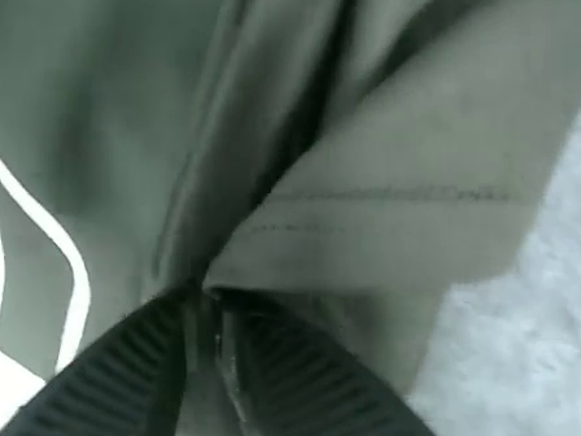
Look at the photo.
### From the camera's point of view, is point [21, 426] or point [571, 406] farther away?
Point [571, 406].

